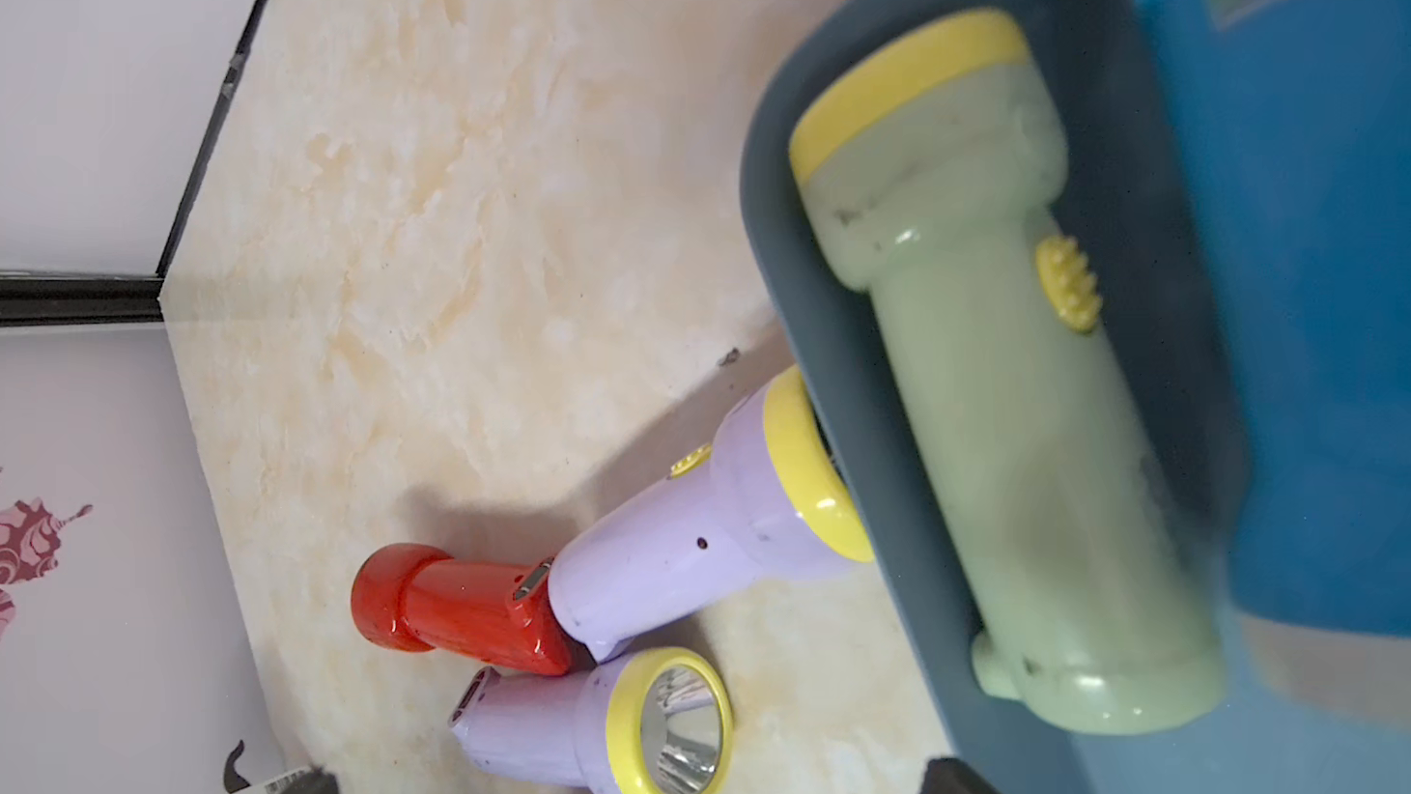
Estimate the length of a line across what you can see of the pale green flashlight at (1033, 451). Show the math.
Physical span ~ 12.2 cm
Edges: (889, 43), (1133, 734)
Span in the image = sqrt((1133 - 889)**2 + (734 - 43)**2) = 733 px
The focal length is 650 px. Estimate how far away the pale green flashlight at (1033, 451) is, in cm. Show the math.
Depth = focal length * physical span / span in the image = 650 * 12.2 / 733 = 10.8 cm
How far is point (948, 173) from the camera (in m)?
0.12
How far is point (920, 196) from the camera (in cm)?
11.8
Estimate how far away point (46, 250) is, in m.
0.53
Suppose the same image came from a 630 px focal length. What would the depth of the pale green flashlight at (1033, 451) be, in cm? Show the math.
Depth = focal length * physical span / span in the image = 630 * 12.2 / 733 = 10.5 cm
